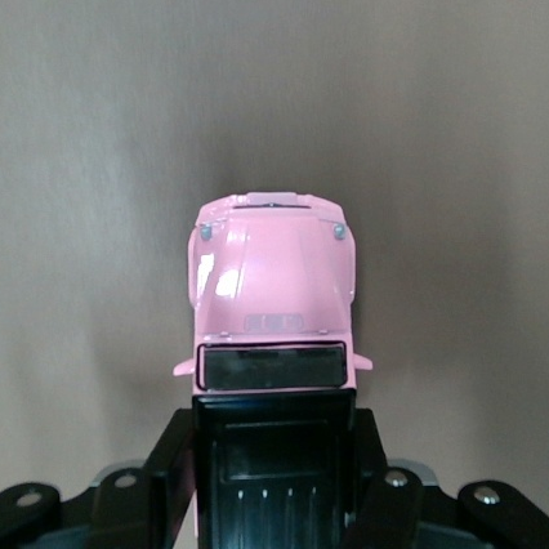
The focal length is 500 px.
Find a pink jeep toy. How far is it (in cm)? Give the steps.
Position in the image: (269, 253)
Endpoints: (266, 194), (273, 390)
Span in pixels = √((273 - 266)² + (390 - 194)²) = 196 px
Real span ≈ 5.6 cm
Distance from the camera = focal length × real span / span in pixels = 500 × 5.6 / 196 = 14.3 cm
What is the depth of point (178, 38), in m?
0.160
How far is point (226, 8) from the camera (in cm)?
16.1
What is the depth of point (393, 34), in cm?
16.9
